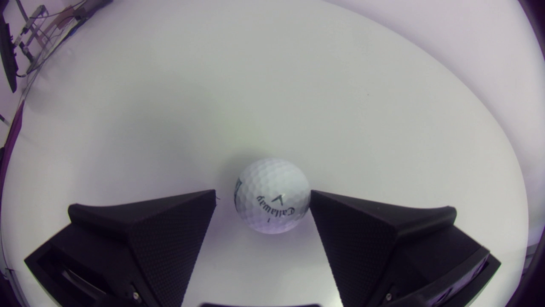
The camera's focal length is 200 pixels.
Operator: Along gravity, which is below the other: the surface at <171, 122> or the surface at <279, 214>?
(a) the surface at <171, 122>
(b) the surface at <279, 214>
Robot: a
